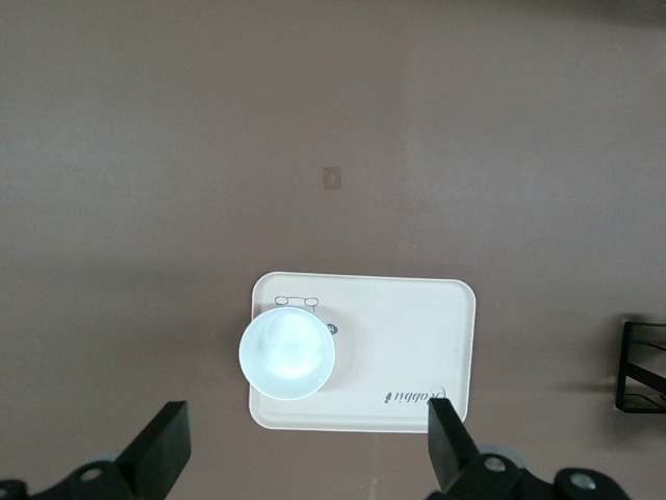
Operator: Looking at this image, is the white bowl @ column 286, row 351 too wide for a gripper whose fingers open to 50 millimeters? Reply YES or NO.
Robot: YES
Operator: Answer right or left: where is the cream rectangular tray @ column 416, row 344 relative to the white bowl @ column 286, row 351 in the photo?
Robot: right
